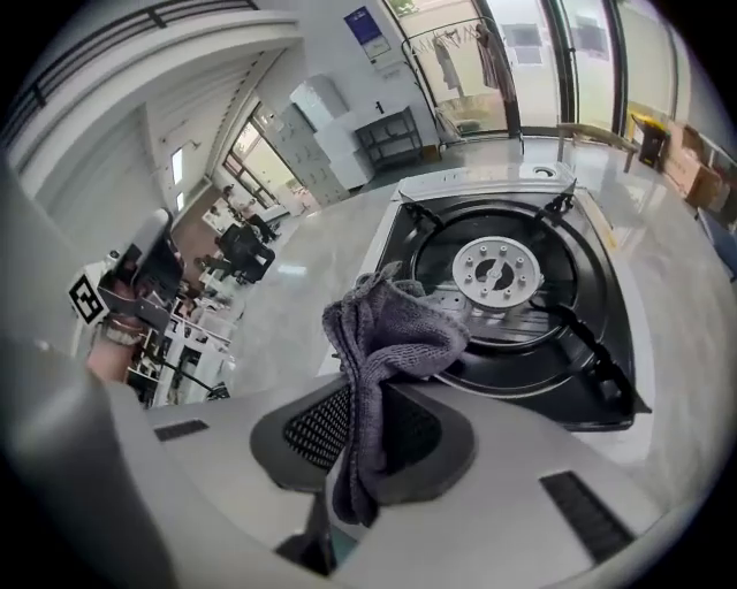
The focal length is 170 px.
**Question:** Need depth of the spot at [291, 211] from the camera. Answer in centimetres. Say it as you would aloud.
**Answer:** Three hundred seventy-five centimetres.

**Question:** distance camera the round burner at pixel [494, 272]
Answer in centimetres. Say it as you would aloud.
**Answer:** Twelve centimetres.

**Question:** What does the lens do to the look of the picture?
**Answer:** It gives a wide fisheye view, with curved lines and dark corners.

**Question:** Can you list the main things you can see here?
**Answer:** I can see a gripper, a cloth, a black and white gas stove, a clothes rack, cardboard boxes, cabinets and glass doors.

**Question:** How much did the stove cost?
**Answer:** Can't tell from the photo.

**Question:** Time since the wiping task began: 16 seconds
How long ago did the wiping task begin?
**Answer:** The wiping task began 16 seconds ago.

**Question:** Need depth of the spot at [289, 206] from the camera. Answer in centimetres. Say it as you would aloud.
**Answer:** Three hundred sixty-six centimetres.

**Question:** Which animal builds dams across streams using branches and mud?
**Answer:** Beavers build dams across streams using branches and mud.

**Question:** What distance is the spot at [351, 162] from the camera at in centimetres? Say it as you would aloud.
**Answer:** Two hundred six centimetres.

